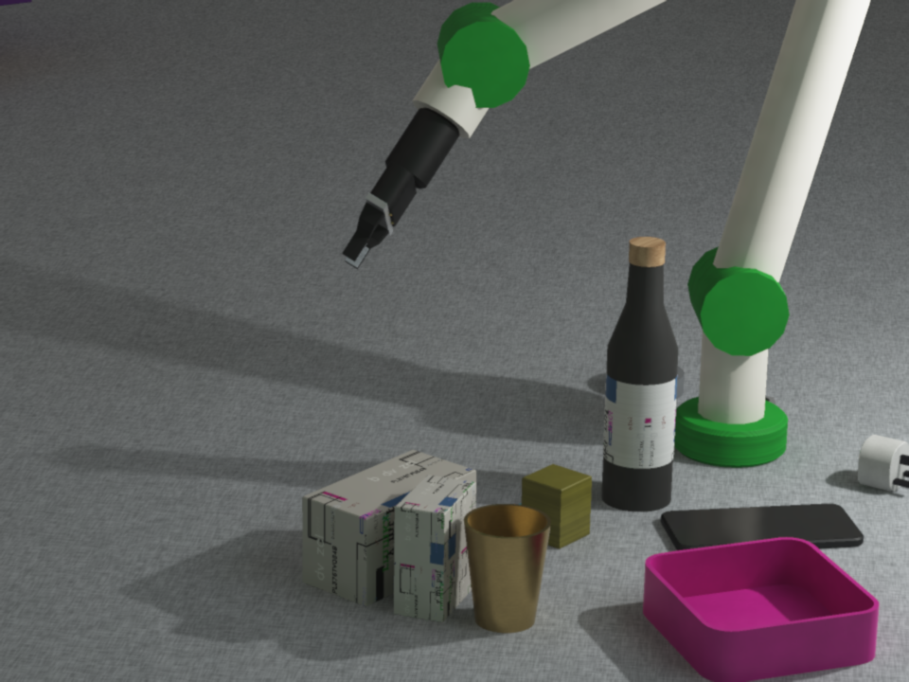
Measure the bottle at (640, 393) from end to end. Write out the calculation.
Physical size ≈ 23.6 cm
Edges: (635, 512), (647, 237)
Apparent size = sqrt((647 - 635)^2 + (512 - 237)^2) = 275 px
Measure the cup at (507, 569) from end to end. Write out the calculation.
Physical size ≈ 9.9 cm
Edges: (507, 504), (507, 632)
Apparent size = 632 - 504 = 128 px
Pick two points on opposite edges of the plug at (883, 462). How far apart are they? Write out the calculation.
Physical size ≈ 4.5 cm
Edges: (883, 437), (883, 489)
Apparent size = 489 - 437 = 52 px
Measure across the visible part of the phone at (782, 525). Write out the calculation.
Physical size ≈ 16.1 cm
Edges: (664, 527), (855, 525)
Apparent size = sqrt((855 - 664)^2 + (527 - 525)^2) = 191 px
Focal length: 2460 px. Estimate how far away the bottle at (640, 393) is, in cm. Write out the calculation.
Depth = focal length * physical size / apparent size = 2460 * 23.6 / 275 = 211.1 cm
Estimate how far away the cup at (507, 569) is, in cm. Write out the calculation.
Depth = focal length * physical size / apparent size = 2460 * 9.9 / 128 = 190.3 cm
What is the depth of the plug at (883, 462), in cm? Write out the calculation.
Depth = focal length * physical size / apparent size = 2460 * 4.5 / 52 = 212.9 cm
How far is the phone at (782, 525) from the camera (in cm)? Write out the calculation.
Depth = focal length * physical size / apparent size = 2460 * 16.1 / 191 = 207.4 cm
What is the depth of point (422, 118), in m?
2.16
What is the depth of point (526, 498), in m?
2.03
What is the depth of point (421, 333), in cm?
252.3
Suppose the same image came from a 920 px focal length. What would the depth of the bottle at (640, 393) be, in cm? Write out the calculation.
Depth = focal length * physical size / apparent size = 920 * 23.6 / 275 = 79.0 cm
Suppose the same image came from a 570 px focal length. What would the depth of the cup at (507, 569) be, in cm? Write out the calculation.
Depth = focal length * physical size / apparent size = 570 * 9.9 / 128 = 44.1 cm
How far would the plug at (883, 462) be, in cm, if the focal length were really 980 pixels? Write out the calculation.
Depth = focal length * physical size / apparent size = 980 * 4.5 / 52 = 84.8 cm
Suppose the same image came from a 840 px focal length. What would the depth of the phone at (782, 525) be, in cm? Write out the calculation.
Depth = focal length * physical size / apparent size = 840 * 16.1 / 191 = 70.8 cm
